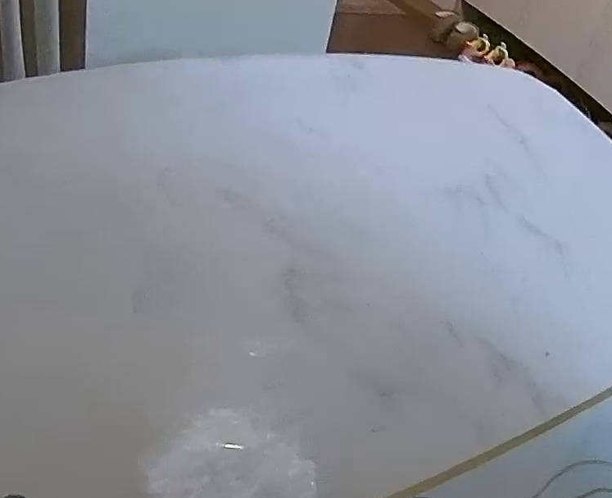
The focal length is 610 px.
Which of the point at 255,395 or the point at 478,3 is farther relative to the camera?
the point at 478,3

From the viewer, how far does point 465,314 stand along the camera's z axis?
26.3cm

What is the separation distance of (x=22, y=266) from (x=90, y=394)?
0.224 feet

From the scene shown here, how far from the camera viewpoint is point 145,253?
9.71 inches

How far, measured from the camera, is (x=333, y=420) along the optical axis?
0.693 feet

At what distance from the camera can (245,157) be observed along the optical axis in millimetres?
305

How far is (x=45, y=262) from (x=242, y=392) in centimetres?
9.8

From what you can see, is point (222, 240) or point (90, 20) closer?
point (222, 240)

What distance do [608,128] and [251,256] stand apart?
79.12 inches

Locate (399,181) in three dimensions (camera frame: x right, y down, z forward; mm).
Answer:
(49, -36, 321)

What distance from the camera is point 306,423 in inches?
8.16

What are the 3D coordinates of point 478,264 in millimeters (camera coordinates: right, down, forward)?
(84, 5, 288)

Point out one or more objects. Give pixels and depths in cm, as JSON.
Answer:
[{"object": "marble table", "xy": [154, 254], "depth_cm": 24.8}]

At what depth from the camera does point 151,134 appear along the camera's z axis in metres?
0.30

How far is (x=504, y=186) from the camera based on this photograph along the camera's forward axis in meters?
0.34

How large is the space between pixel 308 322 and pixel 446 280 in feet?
0.24

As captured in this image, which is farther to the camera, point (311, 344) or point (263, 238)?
point (263, 238)

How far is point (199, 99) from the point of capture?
1.100ft
